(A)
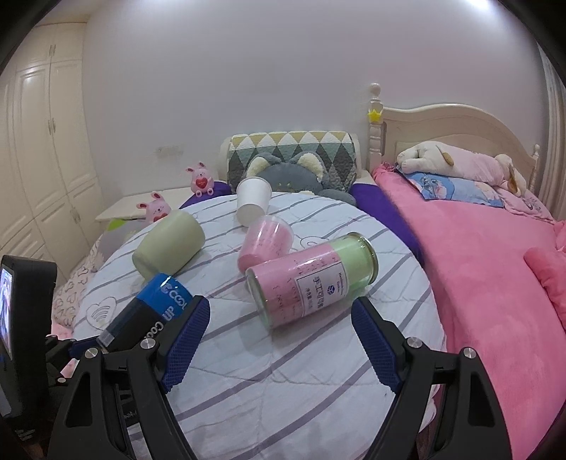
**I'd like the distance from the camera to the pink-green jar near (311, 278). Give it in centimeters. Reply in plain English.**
Roughly 19.4 centimeters.

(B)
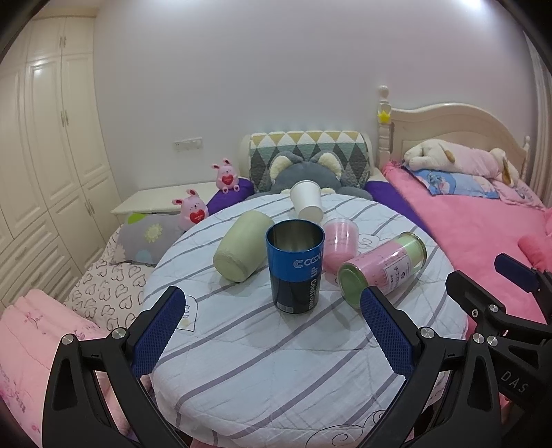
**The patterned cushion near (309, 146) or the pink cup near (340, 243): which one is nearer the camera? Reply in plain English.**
The pink cup sits closer.

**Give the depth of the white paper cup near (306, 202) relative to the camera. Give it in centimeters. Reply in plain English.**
About 41.1 centimeters from the camera.

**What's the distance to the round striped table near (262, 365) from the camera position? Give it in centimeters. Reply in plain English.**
Depth: 19.8 centimeters.

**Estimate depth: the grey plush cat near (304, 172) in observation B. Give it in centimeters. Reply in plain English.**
96.3 centimeters, roughly.

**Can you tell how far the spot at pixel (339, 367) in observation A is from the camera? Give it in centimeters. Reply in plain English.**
About 16.7 centimeters from the camera.

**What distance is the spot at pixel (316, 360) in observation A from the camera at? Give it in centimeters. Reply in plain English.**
Depth: 17.7 centimeters.

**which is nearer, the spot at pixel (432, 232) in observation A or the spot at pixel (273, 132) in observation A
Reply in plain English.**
It looks like the spot at pixel (432, 232) in observation A is nearer.

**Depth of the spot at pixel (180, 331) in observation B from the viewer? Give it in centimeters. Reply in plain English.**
Maybe 23.9 centimeters.

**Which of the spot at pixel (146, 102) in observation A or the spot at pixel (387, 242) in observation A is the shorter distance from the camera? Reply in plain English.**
That's the spot at pixel (387, 242) in observation A.

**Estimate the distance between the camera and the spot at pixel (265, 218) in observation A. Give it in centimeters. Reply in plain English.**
Its depth is about 28.2 centimeters.

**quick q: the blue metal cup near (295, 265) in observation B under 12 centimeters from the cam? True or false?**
False

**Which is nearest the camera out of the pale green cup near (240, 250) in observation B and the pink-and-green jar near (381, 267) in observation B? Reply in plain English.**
The pink-and-green jar is closer.

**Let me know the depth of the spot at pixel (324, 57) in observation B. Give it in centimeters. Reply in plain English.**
Looks like 87.6 centimeters.

